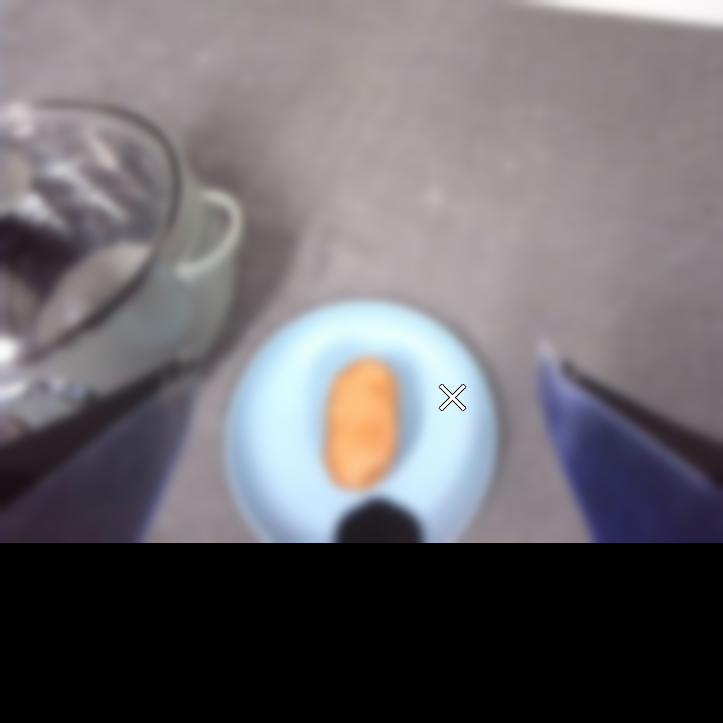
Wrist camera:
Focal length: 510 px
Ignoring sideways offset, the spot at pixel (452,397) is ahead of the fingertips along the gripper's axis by 21.9 cm.
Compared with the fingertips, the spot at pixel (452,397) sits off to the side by 6.5 cm right.
